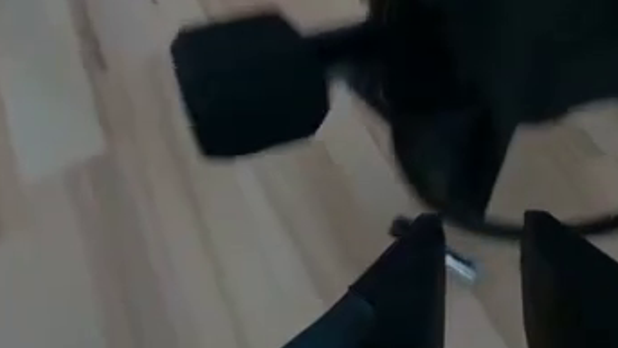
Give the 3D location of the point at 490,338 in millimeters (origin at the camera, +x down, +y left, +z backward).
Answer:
(67, -74, -234)

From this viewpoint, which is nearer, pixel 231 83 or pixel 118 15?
pixel 231 83

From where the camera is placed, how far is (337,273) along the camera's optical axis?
0.852 ft

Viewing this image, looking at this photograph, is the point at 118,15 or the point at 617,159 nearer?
the point at 617,159

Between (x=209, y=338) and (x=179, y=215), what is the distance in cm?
6.1

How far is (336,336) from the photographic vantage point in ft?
0.211

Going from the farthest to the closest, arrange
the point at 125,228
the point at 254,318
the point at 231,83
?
the point at 125,228
the point at 254,318
the point at 231,83

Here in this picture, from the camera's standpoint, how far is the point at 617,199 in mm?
252

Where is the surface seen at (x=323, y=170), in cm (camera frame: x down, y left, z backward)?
(-0.2, -0.8, -28.6)

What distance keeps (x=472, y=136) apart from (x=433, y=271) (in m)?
0.141

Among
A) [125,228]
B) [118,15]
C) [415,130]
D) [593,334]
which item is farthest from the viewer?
[118,15]

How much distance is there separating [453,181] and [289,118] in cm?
8.1

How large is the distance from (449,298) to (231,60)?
138 millimetres

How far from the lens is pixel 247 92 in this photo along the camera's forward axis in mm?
170

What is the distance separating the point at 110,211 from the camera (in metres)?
0.294

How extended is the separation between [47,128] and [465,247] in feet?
0.722

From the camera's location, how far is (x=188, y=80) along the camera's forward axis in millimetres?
175

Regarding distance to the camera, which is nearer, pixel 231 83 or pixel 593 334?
pixel 593 334

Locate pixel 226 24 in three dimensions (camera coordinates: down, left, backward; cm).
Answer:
(-4.8, 2.5, -19.1)

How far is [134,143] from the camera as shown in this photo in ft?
1.025

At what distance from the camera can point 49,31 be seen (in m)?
0.362

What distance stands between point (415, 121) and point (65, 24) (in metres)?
0.252

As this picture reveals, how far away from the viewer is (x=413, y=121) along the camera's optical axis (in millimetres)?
196
